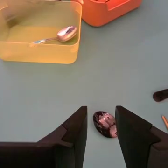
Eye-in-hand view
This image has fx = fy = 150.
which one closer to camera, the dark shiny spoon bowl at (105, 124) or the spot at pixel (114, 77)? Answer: dark shiny spoon bowl at (105, 124)
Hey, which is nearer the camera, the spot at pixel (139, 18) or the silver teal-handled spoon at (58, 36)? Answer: silver teal-handled spoon at (58, 36)
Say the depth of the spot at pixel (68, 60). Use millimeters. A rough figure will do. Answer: 314
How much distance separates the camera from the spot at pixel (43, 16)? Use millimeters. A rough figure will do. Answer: 356
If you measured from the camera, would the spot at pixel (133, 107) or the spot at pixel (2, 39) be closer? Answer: spot at pixel (133, 107)
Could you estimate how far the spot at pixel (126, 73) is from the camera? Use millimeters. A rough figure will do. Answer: 322
